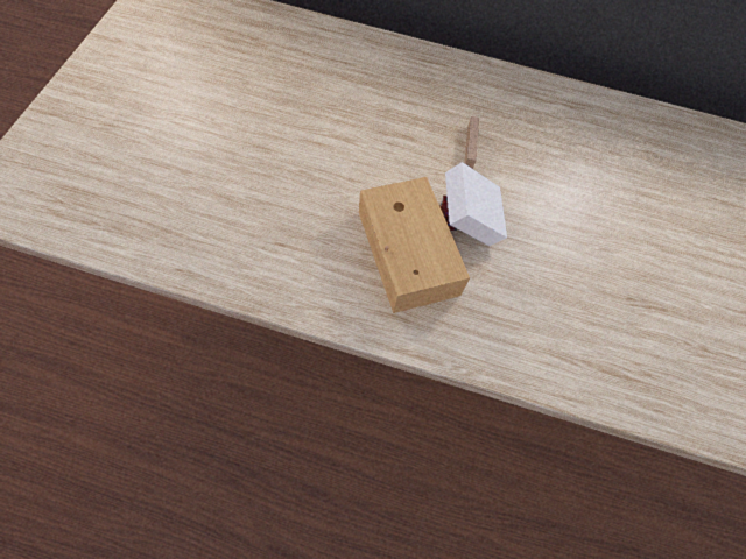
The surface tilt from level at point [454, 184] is 52°.
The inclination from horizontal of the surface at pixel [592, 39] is 90°.
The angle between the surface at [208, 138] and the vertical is 90°.
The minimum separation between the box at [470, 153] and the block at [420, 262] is 117 mm.
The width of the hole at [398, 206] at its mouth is 20 mm.
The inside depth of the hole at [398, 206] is 16 mm.
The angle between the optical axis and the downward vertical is 27°.
